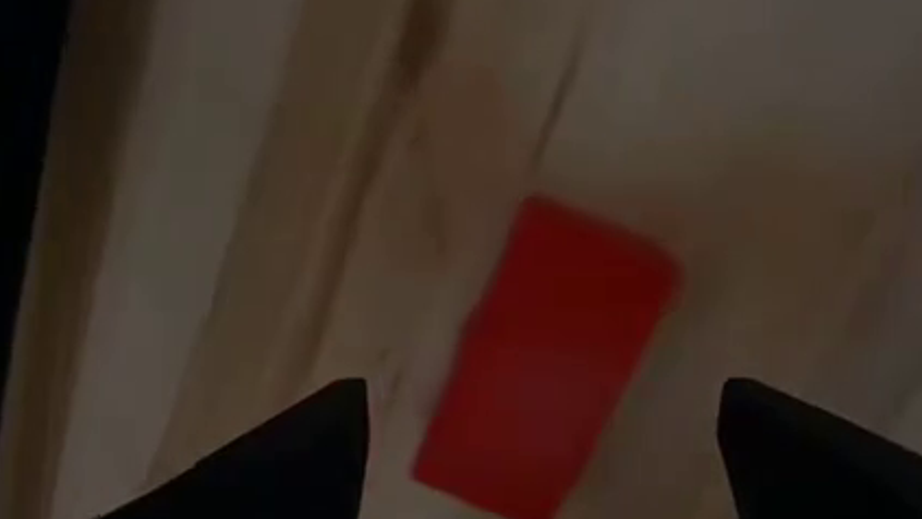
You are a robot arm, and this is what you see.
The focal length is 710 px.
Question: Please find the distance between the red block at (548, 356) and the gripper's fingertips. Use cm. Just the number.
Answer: 2.3

